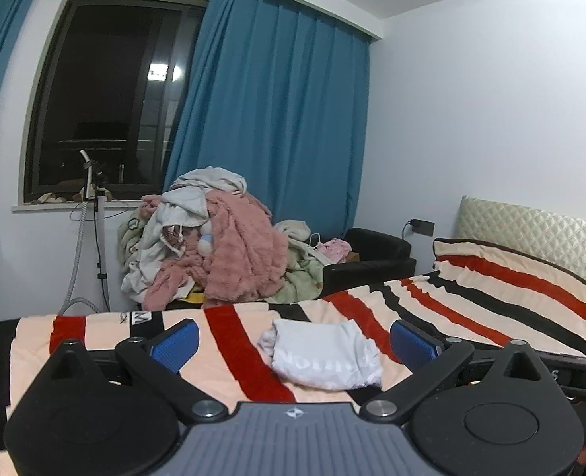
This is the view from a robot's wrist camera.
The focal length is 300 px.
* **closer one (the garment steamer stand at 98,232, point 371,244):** The garment steamer stand at 98,232
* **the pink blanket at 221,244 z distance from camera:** 1.41 metres
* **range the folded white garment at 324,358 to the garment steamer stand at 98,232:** 1.30 metres
